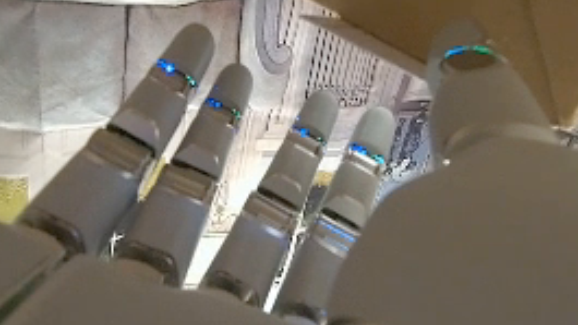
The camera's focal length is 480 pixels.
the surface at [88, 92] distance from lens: 61.4 centimetres.
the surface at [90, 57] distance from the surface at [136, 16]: 7.2 centimetres.
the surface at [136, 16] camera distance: 60.4 centimetres.
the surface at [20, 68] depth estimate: 56.8 centimetres.
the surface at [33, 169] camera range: 62.3 centimetres.
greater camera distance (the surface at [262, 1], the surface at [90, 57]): The surface at [262, 1].
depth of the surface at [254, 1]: 68.0 centimetres.
